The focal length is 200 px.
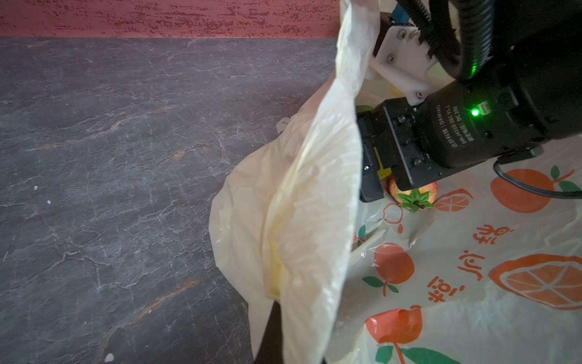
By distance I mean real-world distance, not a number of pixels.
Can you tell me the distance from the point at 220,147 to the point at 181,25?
378 millimetres

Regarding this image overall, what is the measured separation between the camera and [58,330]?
177 millimetres

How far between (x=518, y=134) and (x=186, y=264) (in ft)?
0.910

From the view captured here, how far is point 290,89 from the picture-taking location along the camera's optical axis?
424mm

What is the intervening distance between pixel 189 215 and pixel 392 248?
0.809 feet

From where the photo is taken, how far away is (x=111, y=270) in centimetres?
20.7

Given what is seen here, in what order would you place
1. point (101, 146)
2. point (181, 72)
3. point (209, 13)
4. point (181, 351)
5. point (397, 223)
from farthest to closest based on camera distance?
point (209, 13) > point (181, 72) > point (101, 146) > point (397, 223) > point (181, 351)

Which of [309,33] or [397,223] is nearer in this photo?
[397,223]

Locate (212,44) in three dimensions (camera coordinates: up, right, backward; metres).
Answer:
(0.300, -0.181, -0.483)

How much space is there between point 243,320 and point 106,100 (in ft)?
1.267

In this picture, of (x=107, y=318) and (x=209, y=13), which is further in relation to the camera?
(x=209, y=13)

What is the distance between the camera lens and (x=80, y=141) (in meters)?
0.287

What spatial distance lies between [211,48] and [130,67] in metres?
0.169

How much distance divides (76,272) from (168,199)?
0.103 m

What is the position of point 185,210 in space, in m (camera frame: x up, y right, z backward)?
(-0.035, -0.128, -0.252)

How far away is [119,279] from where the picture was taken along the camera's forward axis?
204mm

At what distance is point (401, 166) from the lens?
14.5cm

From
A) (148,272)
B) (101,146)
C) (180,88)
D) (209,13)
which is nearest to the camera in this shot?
(148,272)

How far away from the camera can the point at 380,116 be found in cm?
15.2

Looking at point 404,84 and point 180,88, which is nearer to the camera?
point 404,84

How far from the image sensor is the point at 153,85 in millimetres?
373

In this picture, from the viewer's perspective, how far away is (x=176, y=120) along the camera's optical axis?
13.13 inches

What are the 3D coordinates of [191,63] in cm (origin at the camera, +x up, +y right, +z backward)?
(22.9, -20.4, -42.7)
